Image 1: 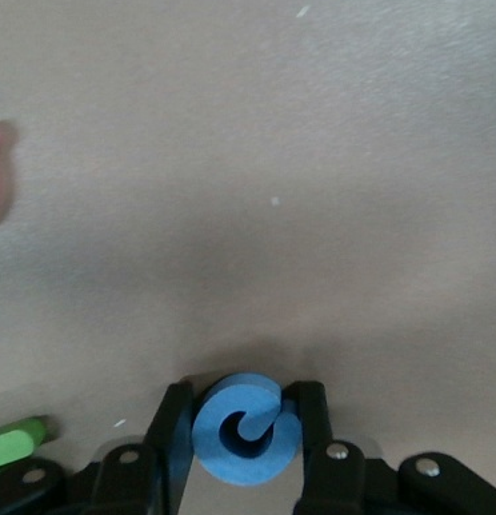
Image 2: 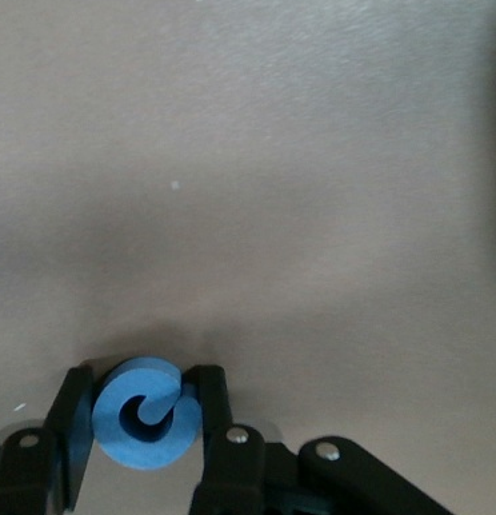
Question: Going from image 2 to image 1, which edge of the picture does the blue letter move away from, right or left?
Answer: left

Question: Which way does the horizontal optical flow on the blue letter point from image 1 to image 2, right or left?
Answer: left

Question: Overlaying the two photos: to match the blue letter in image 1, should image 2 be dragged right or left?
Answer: right

